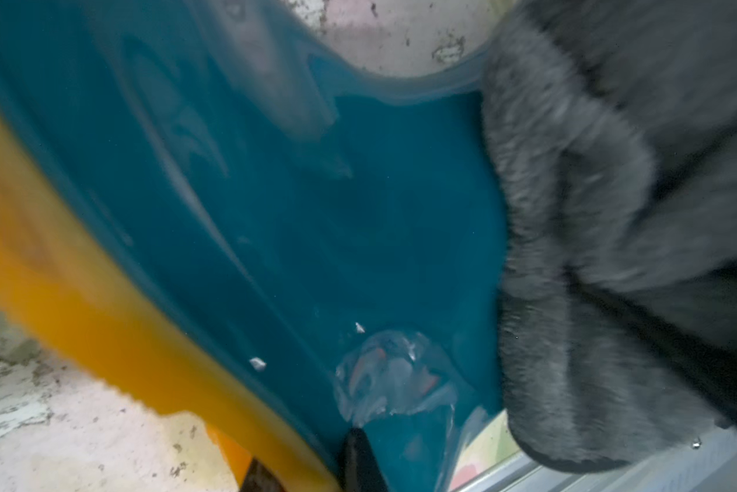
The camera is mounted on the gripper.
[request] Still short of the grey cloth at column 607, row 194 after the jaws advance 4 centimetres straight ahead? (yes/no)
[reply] no
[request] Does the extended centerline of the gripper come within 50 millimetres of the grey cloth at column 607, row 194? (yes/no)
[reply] no
